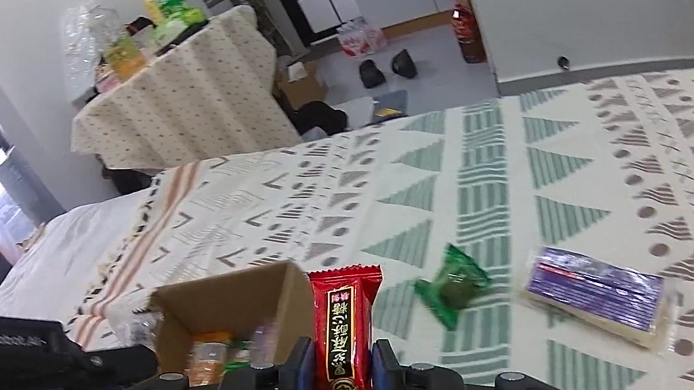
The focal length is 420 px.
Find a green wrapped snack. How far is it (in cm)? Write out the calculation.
Location: (453, 289)
Edge pixels: (430, 311), (475, 260)
Size in the image = sqrt((475 - 430)^2 + (311 - 260)^2) = 68 px
True size: about 5.5 cm
Depth = focal length * true size / size in the image = 420 * 5.5 / 68 = 34.0 cm
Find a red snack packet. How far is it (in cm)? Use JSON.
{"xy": [343, 332], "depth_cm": 12.9}
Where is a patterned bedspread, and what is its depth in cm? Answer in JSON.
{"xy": [585, 169], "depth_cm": 37.6}
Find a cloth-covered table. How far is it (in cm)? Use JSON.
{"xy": [176, 102], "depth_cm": 86.1}
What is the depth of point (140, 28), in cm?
137.0
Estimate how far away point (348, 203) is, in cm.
51.7
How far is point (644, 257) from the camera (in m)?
0.277
